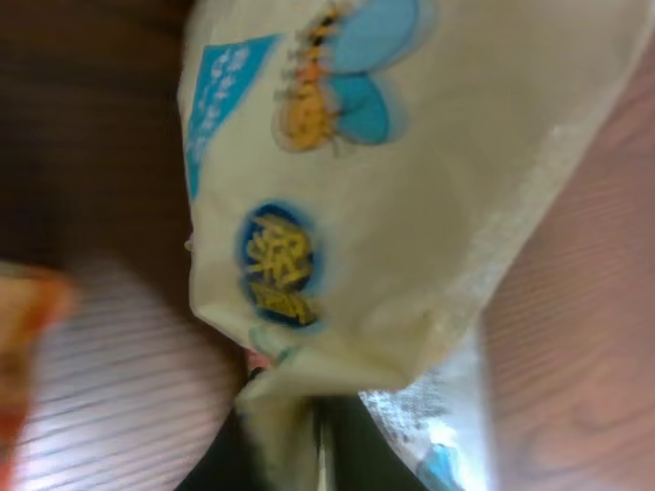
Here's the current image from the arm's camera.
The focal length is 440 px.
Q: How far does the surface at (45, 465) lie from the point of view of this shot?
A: 114 mm.
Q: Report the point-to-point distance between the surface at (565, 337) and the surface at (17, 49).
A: 313 mm.
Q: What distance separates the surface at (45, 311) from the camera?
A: 109 mm.
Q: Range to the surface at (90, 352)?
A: 120 mm.
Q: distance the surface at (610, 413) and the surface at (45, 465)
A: 366 mm.
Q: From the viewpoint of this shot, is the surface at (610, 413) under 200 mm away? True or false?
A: False.
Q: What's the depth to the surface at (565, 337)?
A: 291 mm.
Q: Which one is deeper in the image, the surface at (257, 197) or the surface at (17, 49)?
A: The surface at (17, 49).
